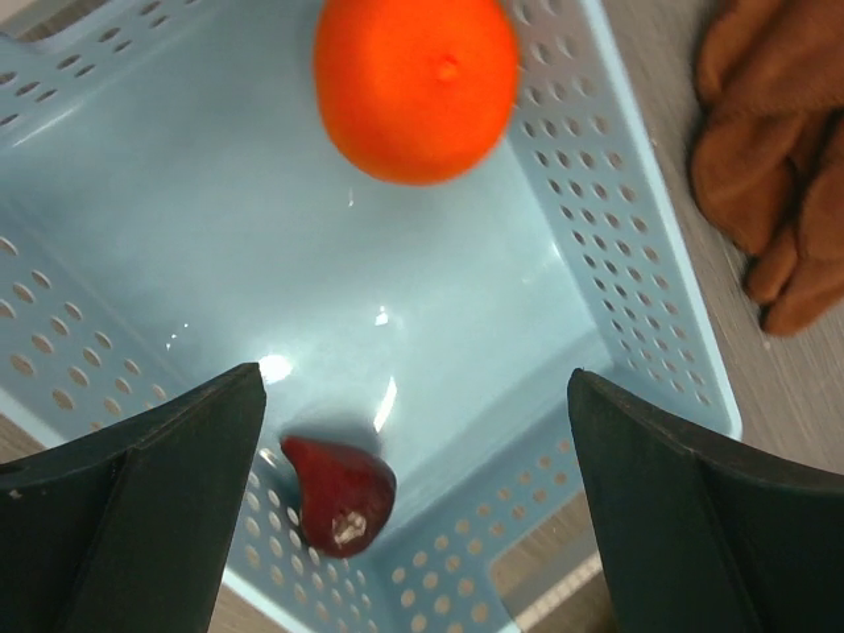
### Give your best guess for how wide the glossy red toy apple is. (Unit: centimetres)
Approximately 4.4 cm

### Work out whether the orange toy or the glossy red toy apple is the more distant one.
The glossy red toy apple

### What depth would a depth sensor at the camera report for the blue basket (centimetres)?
Approximately 21.5 cm

